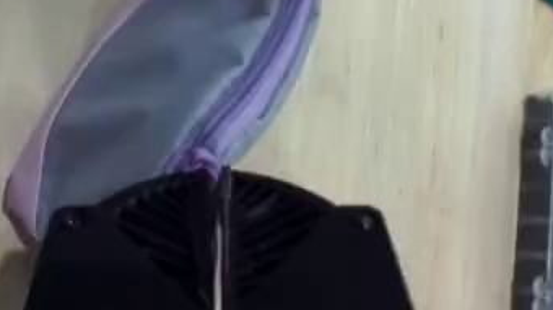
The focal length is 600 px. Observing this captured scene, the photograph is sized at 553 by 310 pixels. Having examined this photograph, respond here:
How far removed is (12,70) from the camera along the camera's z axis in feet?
0.934

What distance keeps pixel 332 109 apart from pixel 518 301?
185 mm

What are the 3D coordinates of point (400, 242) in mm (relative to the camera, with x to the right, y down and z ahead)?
(77, 55, 391)

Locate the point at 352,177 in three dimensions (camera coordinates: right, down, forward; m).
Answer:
(0.046, 0.014, 0.378)

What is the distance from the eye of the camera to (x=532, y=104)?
1.500 feet

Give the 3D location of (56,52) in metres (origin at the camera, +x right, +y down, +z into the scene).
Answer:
(-0.114, -0.053, 0.297)

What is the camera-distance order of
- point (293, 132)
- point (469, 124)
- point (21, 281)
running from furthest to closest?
1. point (469, 124)
2. point (293, 132)
3. point (21, 281)

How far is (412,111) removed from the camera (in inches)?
16.09

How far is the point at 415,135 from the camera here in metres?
0.407

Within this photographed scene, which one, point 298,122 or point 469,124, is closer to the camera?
point 298,122

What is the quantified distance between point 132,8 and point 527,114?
30.5 centimetres

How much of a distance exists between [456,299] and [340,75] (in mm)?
165

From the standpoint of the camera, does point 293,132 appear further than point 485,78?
No

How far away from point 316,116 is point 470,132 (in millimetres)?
126

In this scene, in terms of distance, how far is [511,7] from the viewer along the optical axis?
1.540ft

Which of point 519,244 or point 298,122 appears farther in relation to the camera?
point 519,244

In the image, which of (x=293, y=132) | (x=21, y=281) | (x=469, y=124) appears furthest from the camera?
(x=469, y=124)

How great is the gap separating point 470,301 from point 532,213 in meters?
0.077

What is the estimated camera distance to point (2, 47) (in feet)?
0.931

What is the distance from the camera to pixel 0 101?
28.0 centimetres

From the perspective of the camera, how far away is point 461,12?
0.443 metres

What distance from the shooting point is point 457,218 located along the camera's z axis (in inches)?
16.38

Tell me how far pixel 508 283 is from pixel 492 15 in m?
0.194
